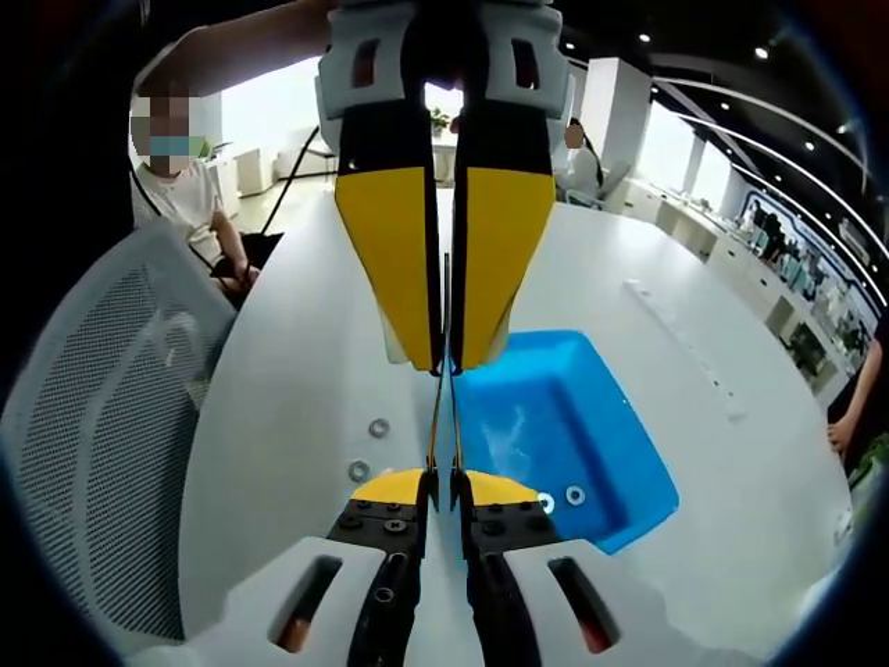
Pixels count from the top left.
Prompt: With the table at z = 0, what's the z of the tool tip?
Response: I'd estimate 64 mm.

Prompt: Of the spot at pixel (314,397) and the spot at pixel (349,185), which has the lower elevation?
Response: It's the spot at pixel (314,397).

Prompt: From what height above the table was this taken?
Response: It's 194 mm up.

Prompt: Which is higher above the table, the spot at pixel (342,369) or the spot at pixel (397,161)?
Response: The spot at pixel (397,161) is higher.

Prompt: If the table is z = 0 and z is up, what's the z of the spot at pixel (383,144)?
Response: It's 187 mm up.

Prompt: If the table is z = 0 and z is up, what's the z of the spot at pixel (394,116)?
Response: Its height is 195 mm.

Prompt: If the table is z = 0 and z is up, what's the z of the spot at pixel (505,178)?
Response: Its height is 182 mm.

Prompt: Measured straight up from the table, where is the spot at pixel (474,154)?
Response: Its height is 186 mm.

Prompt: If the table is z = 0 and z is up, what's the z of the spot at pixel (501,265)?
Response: Its height is 165 mm.

